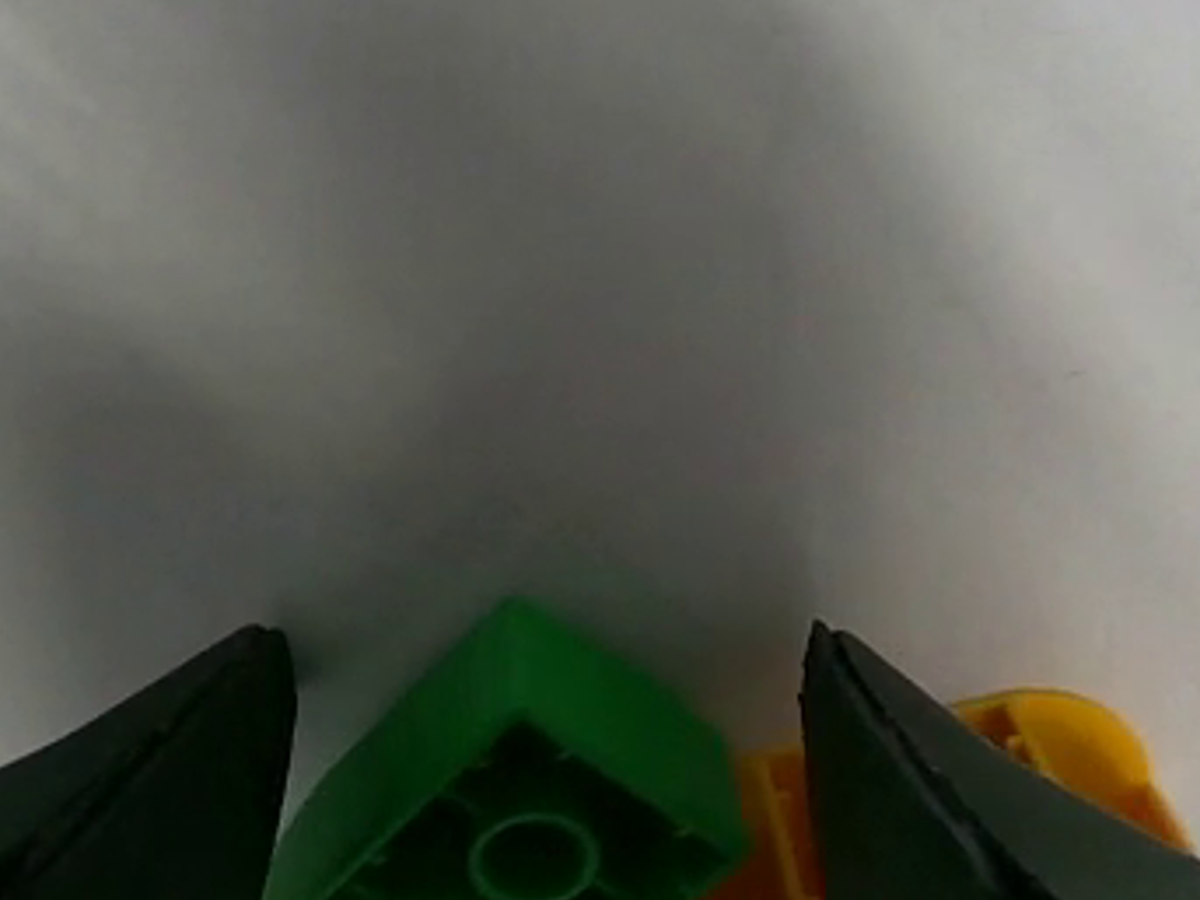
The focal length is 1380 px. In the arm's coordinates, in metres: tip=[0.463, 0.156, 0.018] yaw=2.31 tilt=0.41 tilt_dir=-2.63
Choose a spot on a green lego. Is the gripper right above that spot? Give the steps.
Green lego: at (537, 807)
Going straight down, the gripper lands at: (544, 656)
Offset right in the picture ≈ -0.001 m
Offset up in the picture ≈ -0.003 m
Picture right, in the arm's axes = (cos(yaw), sin(yaw)) = (cos(2.31), sin(2.31)) = (-0.674, 0.739)
Picture up, in the arm's axes = (-sin(yaw), cos(yaw)) = (-0.739, -0.674)
Move = offset right × picture right + offset up × picture up = -0.001 × (-0.674, 0.739) + (-0.003) × (-0.739, -0.674) = (0.003, 0.001) m
New position = tip + move = (0.463, 0.156) + (0.003, 0.001) = (0.466, 0.157) m
Distance to move = √(0.003² + 0.001²) = 0.003 m
Lined up (within 0.02 m)? 0.003 < 0.02, so yes
